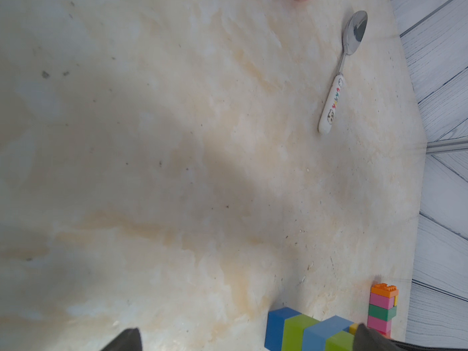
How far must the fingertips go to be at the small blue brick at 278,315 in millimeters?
124
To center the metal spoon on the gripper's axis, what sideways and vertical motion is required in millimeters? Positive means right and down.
(147, -153)
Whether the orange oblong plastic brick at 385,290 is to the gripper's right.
Yep.
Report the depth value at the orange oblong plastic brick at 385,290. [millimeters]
404
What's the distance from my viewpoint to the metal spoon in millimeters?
291
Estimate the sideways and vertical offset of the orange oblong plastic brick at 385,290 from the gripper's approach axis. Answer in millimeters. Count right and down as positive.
(256, 216)
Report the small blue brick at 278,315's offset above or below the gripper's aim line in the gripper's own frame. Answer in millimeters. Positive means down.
88
